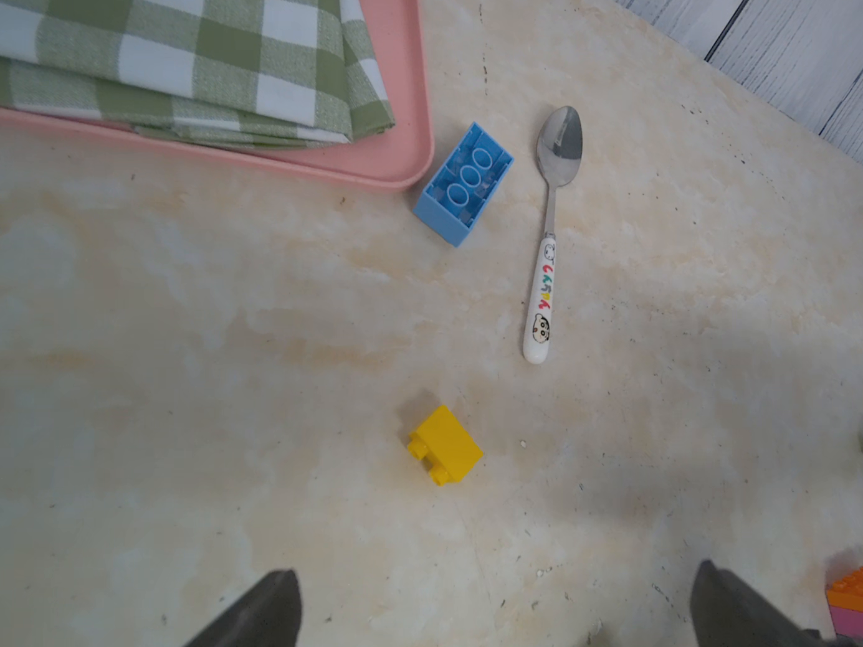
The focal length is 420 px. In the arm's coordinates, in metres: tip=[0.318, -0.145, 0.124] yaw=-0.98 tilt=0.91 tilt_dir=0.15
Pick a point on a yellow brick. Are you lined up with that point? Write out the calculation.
Yellow brick: pixel (443, 444)
Spot straight below the gripper: (366, 541)
Gap right in the picture ≈ 0.030 m
Gap up in the picture ≈ 0.040 m
Picture right, in the arm's axes = (cos(yaw), sin(yaw)) = (cos(-0.98), sin(-0.98)) = (0.557, -0.830)
Picture up, in the arm's axes = (-sin(yaw), cos(yaw)) = (0.830, 0.557)
Move = gap right * picture right + gap up * picture up = 0.030 * (0.557, -0.830) + 0.040 * (0.830, 0.557) = (0.050, -0.003) m
New position = tip + move = (0.318, -0.145) + (0.050, -0.003) = (0.368, -0.148) m
Length of the move = sqrt(0.050^2 + (-0.003)^2) = 0.050 m
Lined up (within 0.02 m)? 0.050 >= 0.02, so no
